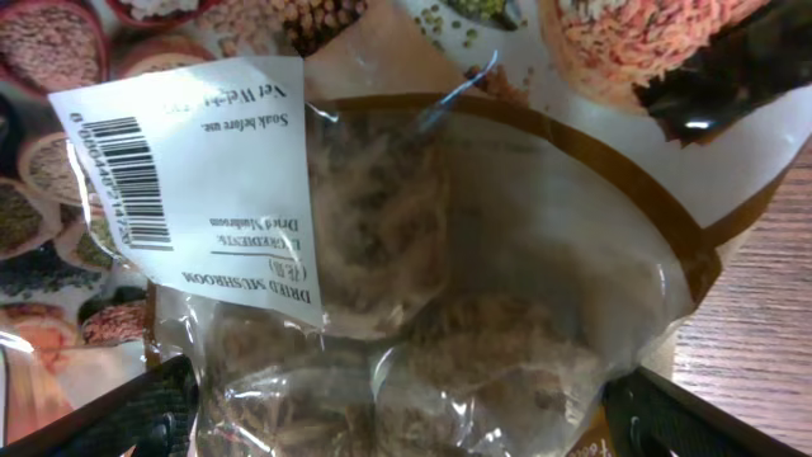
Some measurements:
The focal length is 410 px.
<question>Which horizontal and vertical shift centers the end effector on the white label at pixel column 187, row 133? Reply in plain English.</question>
<answer>Jog 3.6 centimeters to the left and 5.7 centimeters up.</answer>
